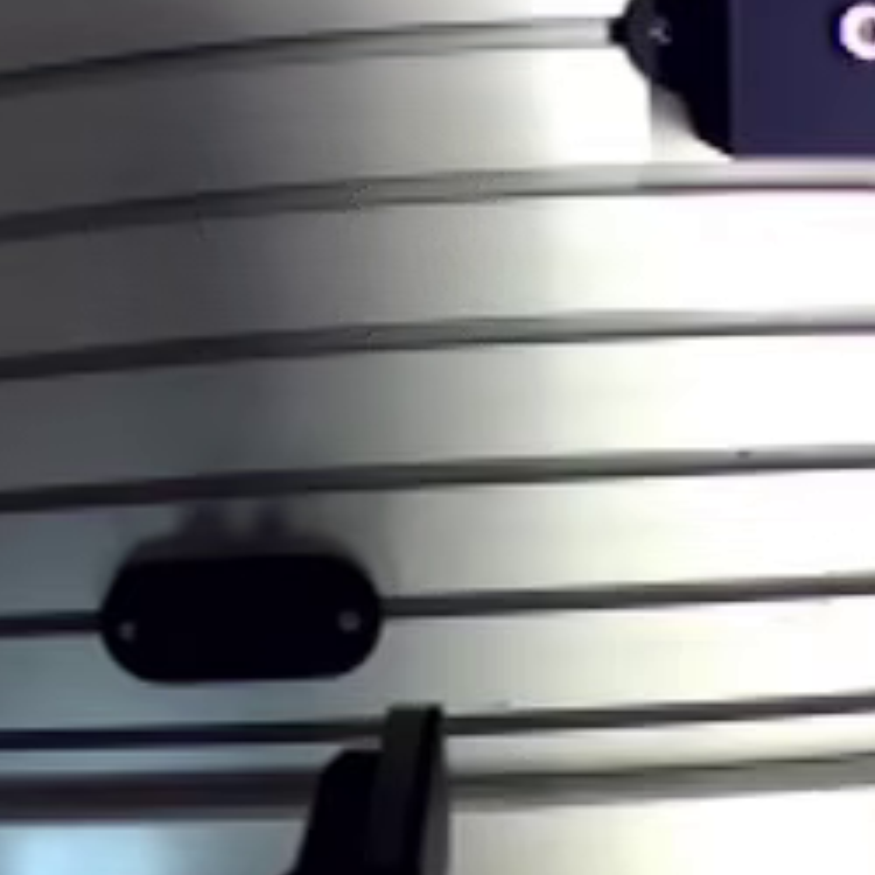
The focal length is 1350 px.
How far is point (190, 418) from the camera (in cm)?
45.6
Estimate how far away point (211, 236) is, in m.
0.430
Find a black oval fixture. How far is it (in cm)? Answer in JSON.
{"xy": [215, 617], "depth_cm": 47.4}
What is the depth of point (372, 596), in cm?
47.9
